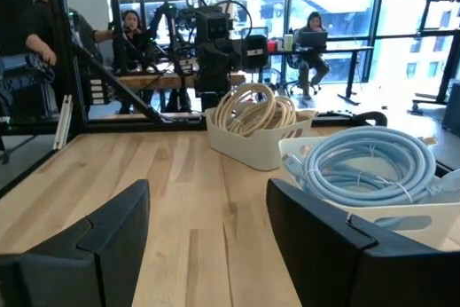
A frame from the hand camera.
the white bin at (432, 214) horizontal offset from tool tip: right by 22.1 centimetres
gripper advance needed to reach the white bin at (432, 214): 13.5 centimetres
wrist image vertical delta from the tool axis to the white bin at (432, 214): down by 10.0 centimetres
